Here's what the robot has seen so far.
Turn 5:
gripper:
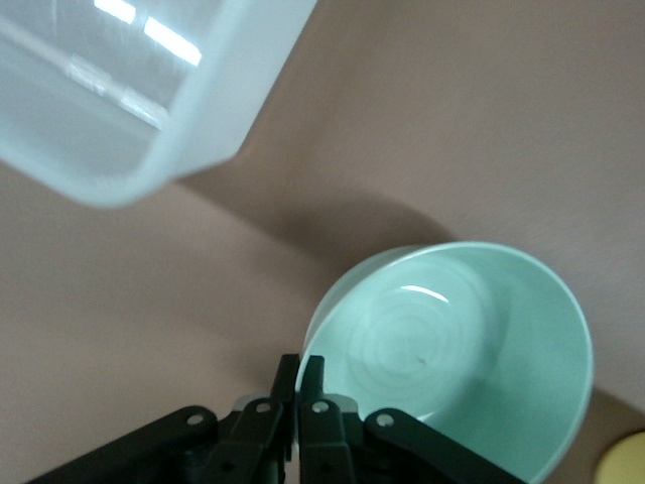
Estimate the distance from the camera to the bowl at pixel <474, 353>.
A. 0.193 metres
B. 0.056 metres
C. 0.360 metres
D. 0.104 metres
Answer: A. 0.193 metres
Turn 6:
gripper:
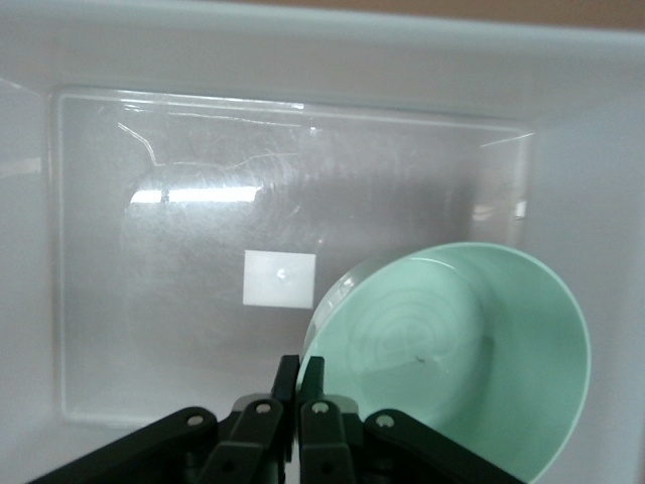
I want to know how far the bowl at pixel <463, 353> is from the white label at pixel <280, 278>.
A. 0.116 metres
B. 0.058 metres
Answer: A. 0.116 metres
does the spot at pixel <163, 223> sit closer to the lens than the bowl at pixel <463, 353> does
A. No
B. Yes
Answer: A. No
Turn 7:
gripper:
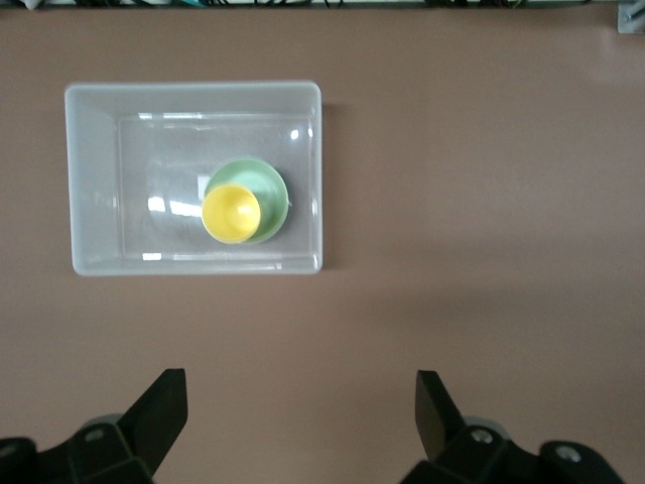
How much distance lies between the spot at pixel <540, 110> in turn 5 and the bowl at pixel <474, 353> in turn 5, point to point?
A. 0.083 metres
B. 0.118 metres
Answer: B. 0.118 metres
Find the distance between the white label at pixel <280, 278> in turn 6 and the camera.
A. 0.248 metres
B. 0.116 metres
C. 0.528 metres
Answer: A. 0.248 metres
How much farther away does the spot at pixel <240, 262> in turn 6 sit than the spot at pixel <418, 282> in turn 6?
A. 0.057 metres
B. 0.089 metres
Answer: A. 0.057 metres
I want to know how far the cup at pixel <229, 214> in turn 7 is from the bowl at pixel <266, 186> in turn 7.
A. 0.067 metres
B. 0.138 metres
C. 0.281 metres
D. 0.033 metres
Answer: A. 0.067 metres
